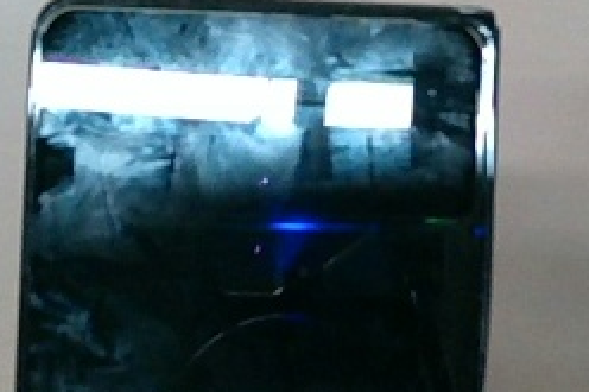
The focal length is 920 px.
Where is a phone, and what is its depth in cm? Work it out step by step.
Location: (260, 179)
Opposite edges: (19, 356), (480, 376)
Apparent size = √((480 − 19)² + (376 − 356)²) = 461 px
Real size ≈ 6.9 cm
Distance = focal length × real size ÷ apparent size = 920 × 6.9 ÷ 461 = 13.8 cm
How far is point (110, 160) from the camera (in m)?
0.14
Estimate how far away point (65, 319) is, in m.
0.14
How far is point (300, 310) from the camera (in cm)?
13.8
